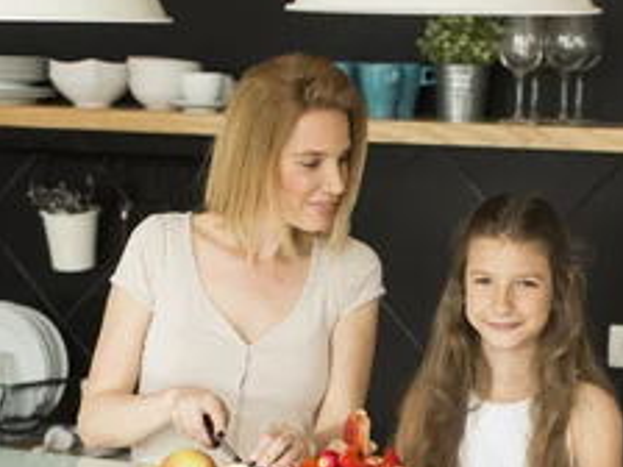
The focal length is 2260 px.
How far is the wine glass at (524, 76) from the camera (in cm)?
394.2
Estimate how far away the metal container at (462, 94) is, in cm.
405.5
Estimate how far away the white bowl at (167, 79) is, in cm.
425.4
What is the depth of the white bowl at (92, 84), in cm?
432.8
